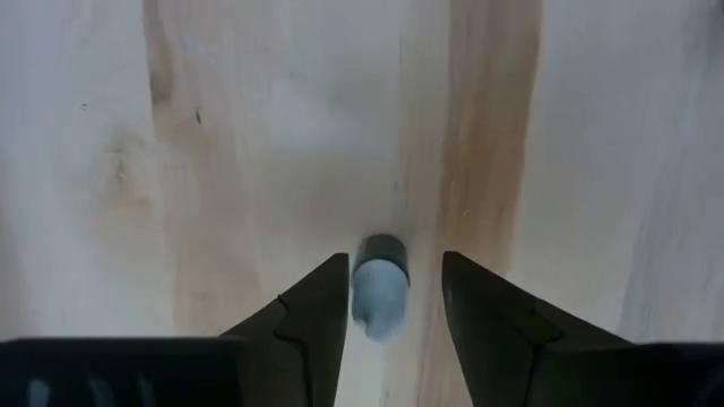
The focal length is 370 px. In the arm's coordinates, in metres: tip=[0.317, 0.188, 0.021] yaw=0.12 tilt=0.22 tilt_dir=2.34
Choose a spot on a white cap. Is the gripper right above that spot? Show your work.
White cap: at (380, 296)
Spot straight below the gripper: (398, 271)
Offset right in the image ≈ -0.005 m
Offset up in the image ≈ -0.004 m
Image right, in the arm's axes = (cos(yaw), sin(yaw)) = (cos(0.12), sin(0.12)) = (0.993, 0.120)
Image up, in the arm's axes = (-sin(yaw), cos(yaw)) = (-0.120, 0.993)
Move = offset right × image right + offset up × image up = -0.005 × (0.993, 0.120) + (-0.004) × (-0.120, 0.993) = (-0.004, -0.005) m
Target = tip + move = (0.317, 0.188) + (-0.004, -0.005) = (0.313, 0.183) m
Distance to move = √((-0.004)² + (-0.005)²) = 0.006 m
Lined up (within 0.02 m)? 0.006 < 0.02, so yes
